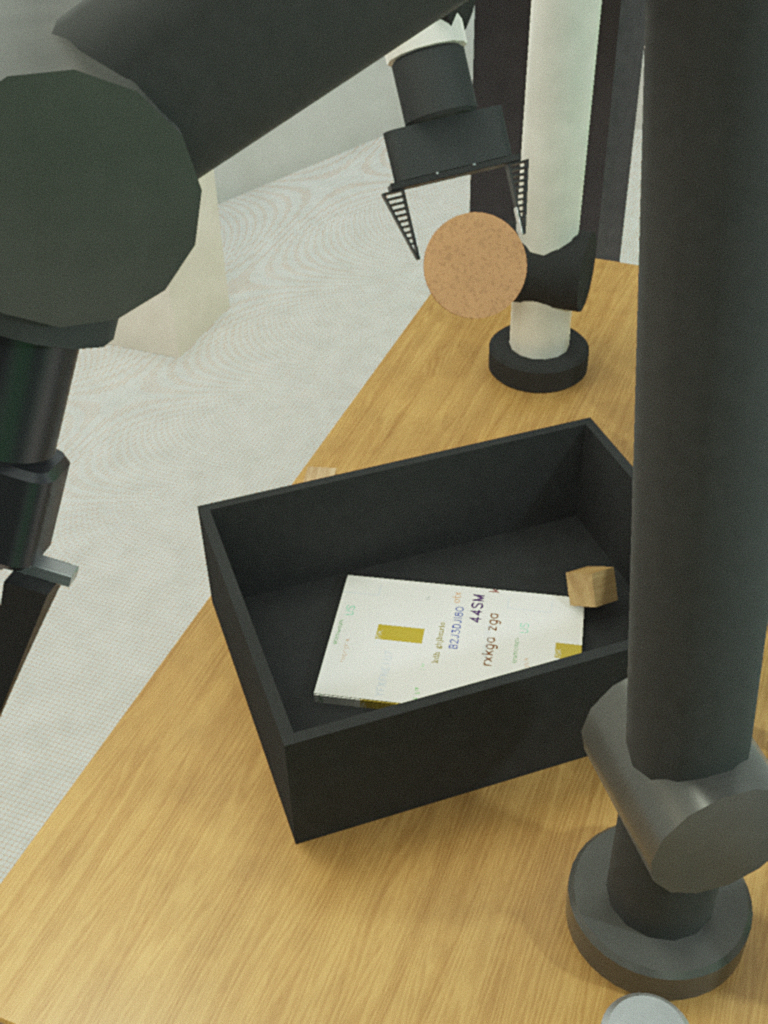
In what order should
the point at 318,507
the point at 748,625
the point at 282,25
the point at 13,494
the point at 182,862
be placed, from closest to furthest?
the point at 282,25 < the point at 13,494 < the point at 748,625 < the point at 182,862 < the point at 318,507

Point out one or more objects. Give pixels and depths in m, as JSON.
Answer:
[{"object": "coaster", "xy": [475, 265], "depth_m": 1.067}]

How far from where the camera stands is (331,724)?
88.2cm

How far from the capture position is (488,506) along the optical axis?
1.199 metres

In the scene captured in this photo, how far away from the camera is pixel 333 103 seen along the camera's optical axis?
161.71 inches

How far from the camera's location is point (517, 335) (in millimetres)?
1430

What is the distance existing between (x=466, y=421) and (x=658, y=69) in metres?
0.932

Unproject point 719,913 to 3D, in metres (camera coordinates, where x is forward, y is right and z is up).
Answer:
(0.848, 0.240, -0.287)

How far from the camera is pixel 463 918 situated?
0.889 meters

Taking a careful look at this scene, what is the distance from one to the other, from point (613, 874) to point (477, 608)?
0.341 m

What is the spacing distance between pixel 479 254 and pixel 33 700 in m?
1.506

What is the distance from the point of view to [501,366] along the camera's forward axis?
1.437m

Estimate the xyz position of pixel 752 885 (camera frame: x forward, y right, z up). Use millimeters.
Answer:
(905, 281, -285)

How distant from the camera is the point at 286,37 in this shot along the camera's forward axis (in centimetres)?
42.1

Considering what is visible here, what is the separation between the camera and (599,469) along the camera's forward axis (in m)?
1.170

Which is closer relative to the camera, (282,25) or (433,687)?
(282,25)

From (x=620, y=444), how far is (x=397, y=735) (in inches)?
22.61

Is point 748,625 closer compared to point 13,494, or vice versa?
point 13,494
